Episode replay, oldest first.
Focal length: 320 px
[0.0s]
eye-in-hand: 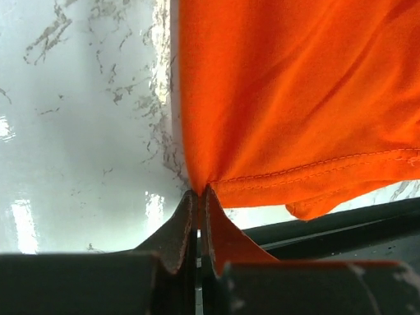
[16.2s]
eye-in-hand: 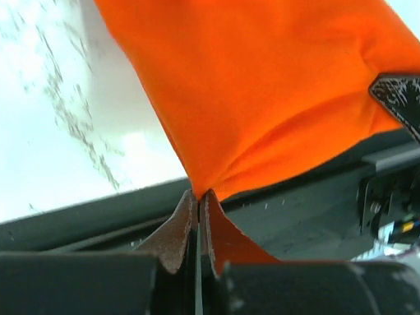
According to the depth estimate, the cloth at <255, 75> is 16.0 cm from the camera.
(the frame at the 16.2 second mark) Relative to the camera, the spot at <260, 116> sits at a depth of 15.0 cm.
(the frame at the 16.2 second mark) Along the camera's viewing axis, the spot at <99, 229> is 22.7 cm out.
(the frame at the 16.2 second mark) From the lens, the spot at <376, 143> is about 36.6 cm away.
